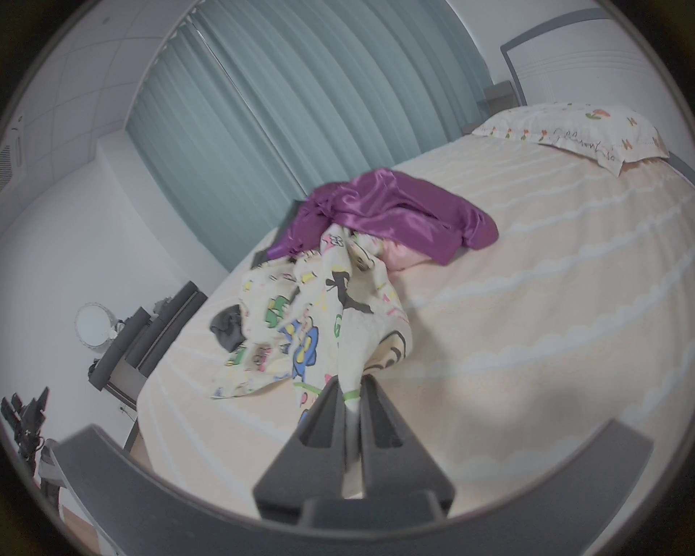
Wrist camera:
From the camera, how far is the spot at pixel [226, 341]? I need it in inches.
11.5in
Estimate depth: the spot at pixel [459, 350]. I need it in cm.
13.3cm
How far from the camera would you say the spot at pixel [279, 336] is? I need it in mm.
232mm
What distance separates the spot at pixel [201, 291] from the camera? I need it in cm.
196.6cm
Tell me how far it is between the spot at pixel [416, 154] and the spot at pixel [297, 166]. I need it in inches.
35.5in
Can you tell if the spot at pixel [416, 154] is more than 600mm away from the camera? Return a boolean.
true
